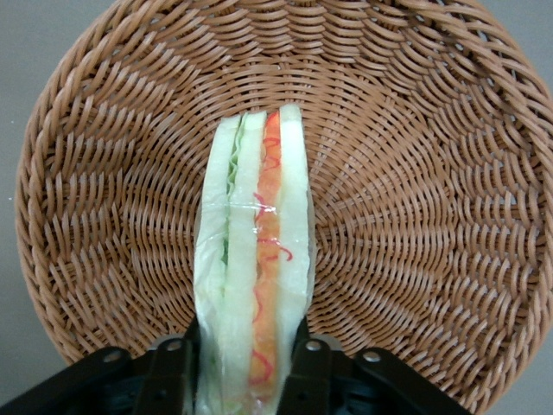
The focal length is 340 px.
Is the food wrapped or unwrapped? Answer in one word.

Wrapped

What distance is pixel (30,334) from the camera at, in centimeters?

25.7 centimetres

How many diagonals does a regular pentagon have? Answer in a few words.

Five diagonals

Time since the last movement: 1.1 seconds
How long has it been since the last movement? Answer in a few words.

1.1 seconds

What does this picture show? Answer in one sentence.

A black gripper is at a sandwich in clear plastic, above a round brown woven basket on a grey surface.

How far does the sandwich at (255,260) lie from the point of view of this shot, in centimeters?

13.8 centimetres

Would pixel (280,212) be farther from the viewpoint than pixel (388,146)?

no

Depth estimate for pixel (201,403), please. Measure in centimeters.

12.5 centimetres

